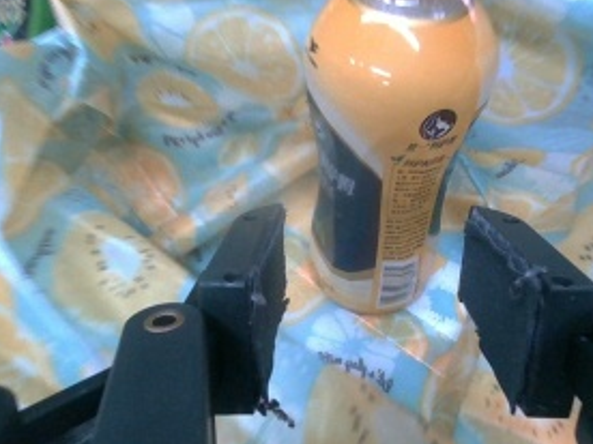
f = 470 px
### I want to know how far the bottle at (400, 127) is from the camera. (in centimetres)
Looks like 13.1 cm.

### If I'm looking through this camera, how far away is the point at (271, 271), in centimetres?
The point at (271, 271) sits about 8.7 cm away.

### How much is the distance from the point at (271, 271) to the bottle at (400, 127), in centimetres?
Roughly 6.6 cm.

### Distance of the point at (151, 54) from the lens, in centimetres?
Approximately 21.2 cm.

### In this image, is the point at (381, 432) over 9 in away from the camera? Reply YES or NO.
NO.

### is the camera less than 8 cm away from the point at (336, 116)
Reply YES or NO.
NO.

